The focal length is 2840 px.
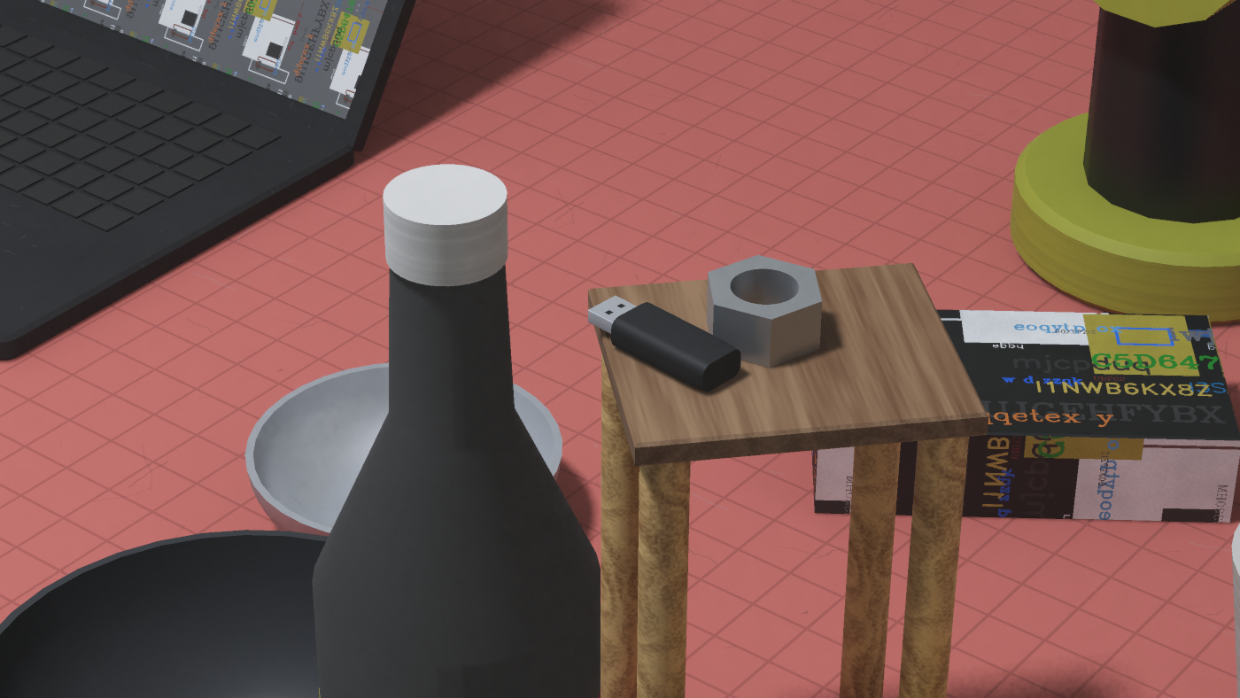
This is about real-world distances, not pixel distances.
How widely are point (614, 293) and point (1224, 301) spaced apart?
415 millimetres

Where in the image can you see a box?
(1081, 421)

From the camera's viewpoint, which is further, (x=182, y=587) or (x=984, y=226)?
(x=984, y=226)

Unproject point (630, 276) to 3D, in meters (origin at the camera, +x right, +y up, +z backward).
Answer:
(0.004, 0.031, -1.239)

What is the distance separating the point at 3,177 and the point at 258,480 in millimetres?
307

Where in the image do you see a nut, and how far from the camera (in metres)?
[765,309], 0.832 metres

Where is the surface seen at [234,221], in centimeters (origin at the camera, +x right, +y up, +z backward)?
(-17.1, 5.7, -126.3)

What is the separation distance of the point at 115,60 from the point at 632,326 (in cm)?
61.7

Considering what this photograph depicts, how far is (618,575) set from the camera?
0.92 metres

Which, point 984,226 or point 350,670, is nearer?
point 350,670

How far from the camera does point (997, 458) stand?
107.4 cm

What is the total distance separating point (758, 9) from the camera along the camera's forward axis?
4.808 feet

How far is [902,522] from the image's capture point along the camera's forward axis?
108.7 centimetres

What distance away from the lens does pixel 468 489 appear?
2.332 feet

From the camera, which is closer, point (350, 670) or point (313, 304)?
point (350, 670)

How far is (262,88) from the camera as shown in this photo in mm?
1344

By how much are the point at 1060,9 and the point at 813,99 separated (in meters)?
0.17

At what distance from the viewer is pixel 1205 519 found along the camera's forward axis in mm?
1086

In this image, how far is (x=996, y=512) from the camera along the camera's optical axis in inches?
42.82
